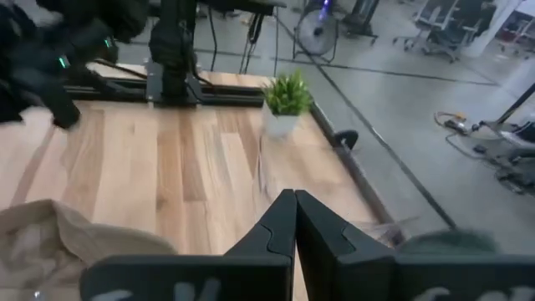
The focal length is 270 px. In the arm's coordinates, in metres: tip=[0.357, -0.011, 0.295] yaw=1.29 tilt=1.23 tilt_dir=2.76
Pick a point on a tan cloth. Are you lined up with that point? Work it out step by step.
Tan cloth: pixel (53, 243)
Where the gripper would land if lowered straight down: below the picture
Gap right in the picture ≈ -0.206 m
Gap up in the picture ≈ 0.102 m
Picture right, in the arm's axes = (cos(yaw), sin(yaw)) = (cos(1.29), sin(1.29)) = (0.277, 0.961)
Picture up, in the arm's axes = (-sin(yaw), cos(yaw)) = (-0.961, 0.277)
Move = gap right × picture right + gap up × picture up = -0.206 × (0.277, 0.961) + 0.102 × (-0.961, 0.277) = (-0.155, -0.170) m
New position = tip + move = (0.357, -0.011) + (-0.155, -0.170) = (0.202, -0.181) m
Distance to move = √((-0.155)² + (-0.170)²) = 0.230 m
Lined up (within 0.02 m)? 0.230 ≥ 0.02, so no
